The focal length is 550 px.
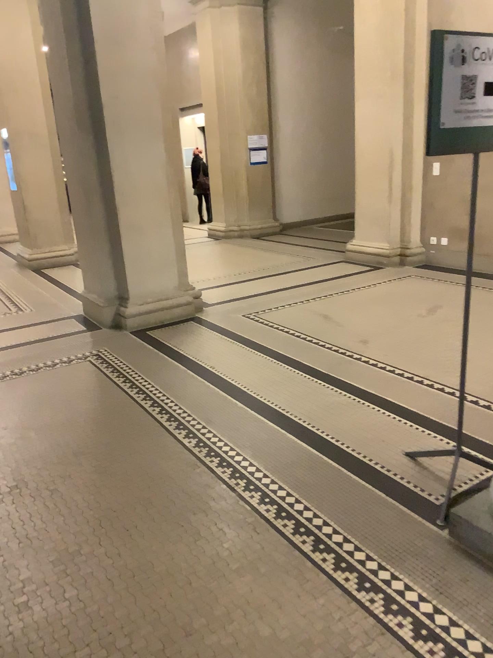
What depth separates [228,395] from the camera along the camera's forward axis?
3.50 meters

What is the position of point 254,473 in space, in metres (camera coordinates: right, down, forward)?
(0.04, 0.73, 2.63)

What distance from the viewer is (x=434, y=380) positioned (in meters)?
3.46

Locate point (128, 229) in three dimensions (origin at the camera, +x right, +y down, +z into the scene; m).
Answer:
(-1.07, -0.85, 4.97)

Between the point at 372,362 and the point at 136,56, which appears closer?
the point at 372,362

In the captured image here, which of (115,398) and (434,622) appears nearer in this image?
(434,622)

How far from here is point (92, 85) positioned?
4.68 m

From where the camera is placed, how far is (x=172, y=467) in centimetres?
272

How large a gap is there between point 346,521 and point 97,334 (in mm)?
3290

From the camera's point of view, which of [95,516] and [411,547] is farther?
[95,516]

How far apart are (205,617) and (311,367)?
2231 mm

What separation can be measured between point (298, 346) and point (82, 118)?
2.77 m

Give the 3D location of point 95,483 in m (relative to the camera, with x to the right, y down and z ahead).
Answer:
(-0.72, 0.77, 2.62)

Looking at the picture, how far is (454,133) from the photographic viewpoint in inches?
79.6

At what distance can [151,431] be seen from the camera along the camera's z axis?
3.10m

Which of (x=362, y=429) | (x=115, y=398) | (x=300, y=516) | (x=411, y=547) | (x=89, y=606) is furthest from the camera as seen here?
(x=115, y=398)

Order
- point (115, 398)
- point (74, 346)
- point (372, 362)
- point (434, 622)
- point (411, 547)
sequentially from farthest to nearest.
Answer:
point (74, 346)
point (372, 362)
point (115, 398)
point (411, 547)
point (434, 622)

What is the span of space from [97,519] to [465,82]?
226 cm

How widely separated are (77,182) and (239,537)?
381cm

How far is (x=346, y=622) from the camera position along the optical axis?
176 cm

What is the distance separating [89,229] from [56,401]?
1.98 meters

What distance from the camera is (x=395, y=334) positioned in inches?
171

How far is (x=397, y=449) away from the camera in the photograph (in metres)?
2.72
